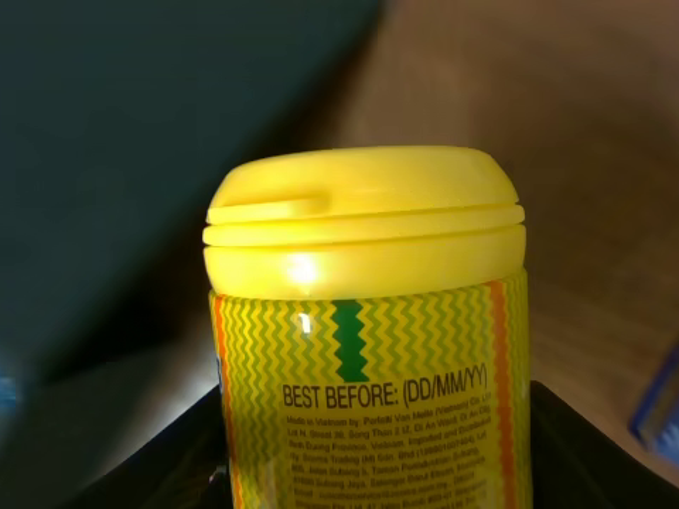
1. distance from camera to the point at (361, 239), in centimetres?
6 cm
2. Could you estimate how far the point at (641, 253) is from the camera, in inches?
6 in
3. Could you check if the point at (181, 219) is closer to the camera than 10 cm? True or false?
false
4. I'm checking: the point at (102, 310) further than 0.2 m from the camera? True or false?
false
